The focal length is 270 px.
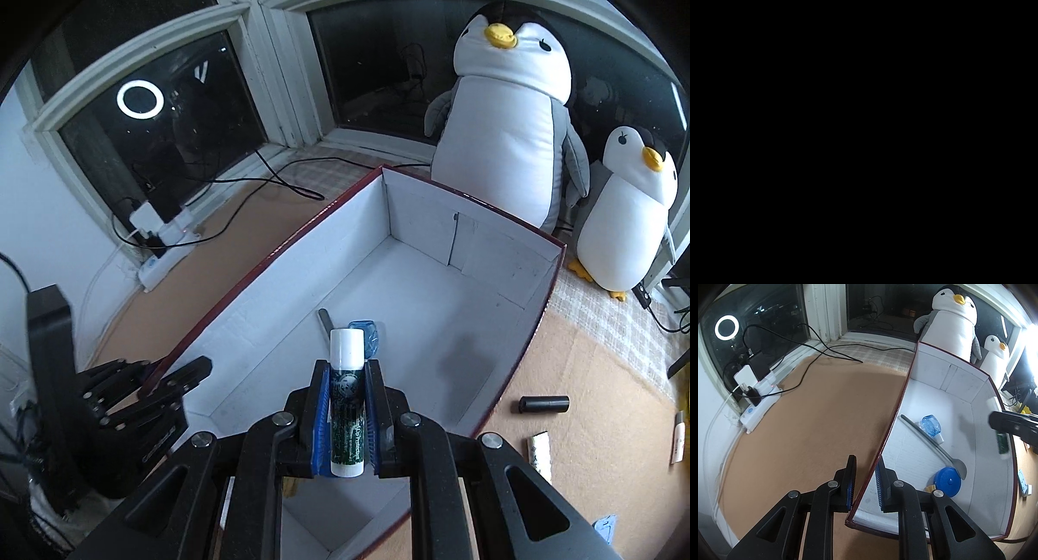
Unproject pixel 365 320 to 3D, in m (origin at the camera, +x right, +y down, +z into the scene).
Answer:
(0.020, 0.022, 0.270)

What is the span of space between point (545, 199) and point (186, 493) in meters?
0.35

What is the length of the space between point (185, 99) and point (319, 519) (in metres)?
0.64

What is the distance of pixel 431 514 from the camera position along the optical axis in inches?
1.56

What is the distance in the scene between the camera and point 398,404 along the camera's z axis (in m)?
0.09

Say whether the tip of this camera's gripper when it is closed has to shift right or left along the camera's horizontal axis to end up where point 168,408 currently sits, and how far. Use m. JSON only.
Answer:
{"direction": "left", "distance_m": 0.116}

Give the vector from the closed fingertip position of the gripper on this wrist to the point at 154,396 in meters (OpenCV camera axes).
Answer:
(-0.130, 0.029, 0.007)

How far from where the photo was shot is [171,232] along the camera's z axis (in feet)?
1.18

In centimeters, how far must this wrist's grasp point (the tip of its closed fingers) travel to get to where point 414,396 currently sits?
12.1

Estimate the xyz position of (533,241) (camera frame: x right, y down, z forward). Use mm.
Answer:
(154, -47, 177)

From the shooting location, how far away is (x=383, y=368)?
0.24m

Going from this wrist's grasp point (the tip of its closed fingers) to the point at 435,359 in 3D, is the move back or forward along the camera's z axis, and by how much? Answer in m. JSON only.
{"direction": "forward", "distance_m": 0.106}

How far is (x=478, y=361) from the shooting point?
0.739 feet

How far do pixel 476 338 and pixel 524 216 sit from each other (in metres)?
0.15

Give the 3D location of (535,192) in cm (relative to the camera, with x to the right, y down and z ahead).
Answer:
(20.1, -11.3, 21.4)

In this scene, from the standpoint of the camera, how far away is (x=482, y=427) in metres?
0.11

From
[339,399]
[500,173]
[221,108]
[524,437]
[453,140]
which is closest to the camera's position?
[339,399]

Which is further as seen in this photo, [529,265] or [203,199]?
[203,199]

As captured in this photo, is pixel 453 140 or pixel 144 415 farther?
pixel 453 140

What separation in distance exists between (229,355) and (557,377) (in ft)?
1.05

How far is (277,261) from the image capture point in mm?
208

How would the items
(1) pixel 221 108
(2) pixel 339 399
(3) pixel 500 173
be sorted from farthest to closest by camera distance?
(1) pixel 221 108 > (3) pixel 500 173 > (2) pixel 339 399

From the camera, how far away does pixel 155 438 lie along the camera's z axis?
4.28 inches

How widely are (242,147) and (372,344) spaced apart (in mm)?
511

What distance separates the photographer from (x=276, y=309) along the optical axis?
24.1cm

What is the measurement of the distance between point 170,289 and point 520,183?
495mm
